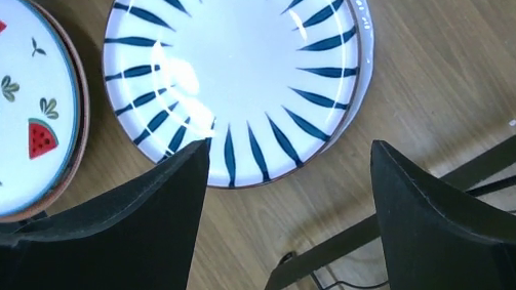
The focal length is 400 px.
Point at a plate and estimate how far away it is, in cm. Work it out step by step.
Location: (232, 48)
Endpoints: (114, 2), (350, 103)
Apparent size = sqrt((350 - 114)**2 + (103 - 2)**2) = 257 px
Actual size ~ 20.1 cm
Depth = focal length * actual size / apparent size = 400 * 20.1 / 257 = 31.3 cm
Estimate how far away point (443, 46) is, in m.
0.333
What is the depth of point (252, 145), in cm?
31.3
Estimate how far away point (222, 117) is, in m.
0.318
